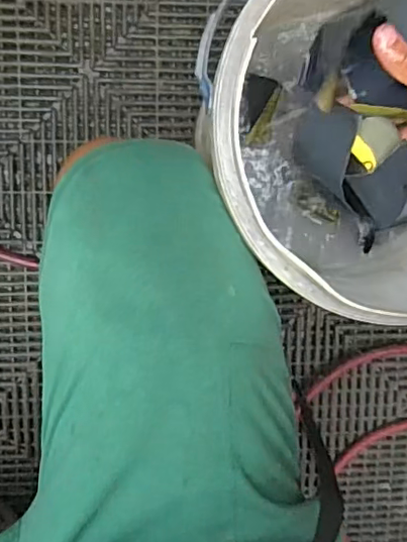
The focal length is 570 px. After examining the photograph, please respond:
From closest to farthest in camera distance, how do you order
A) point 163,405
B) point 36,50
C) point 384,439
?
point 163,405 → point 36,50 → point 384,439

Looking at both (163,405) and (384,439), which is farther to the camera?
(384,439)

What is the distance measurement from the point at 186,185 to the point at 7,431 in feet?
1.578

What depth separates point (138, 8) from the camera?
676mm

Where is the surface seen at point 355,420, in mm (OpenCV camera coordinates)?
(205, 203, 792)

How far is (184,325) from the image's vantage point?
386mm

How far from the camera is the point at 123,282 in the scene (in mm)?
381

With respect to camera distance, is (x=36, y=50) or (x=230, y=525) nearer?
(x=230, y=525)

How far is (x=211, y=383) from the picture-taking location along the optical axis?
1.276 ft

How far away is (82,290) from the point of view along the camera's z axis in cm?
39.6

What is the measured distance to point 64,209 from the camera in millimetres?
409

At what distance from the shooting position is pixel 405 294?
1.604 ft

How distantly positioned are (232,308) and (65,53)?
434mm

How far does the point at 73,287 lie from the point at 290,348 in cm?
43.2

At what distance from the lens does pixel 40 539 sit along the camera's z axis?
0.398 metres

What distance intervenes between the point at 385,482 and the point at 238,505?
502mm

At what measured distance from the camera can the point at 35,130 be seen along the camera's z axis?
2.223ft

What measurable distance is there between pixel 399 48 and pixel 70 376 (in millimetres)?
342

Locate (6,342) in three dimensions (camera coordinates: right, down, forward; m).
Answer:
(-0.252, 0.092, 0.712)

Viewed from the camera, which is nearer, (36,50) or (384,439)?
(36,50)

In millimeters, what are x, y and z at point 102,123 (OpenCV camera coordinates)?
(-124, -180, 689)

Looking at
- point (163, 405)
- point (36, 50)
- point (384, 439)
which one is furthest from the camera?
point (384, 439)

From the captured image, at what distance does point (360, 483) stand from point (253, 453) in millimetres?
476
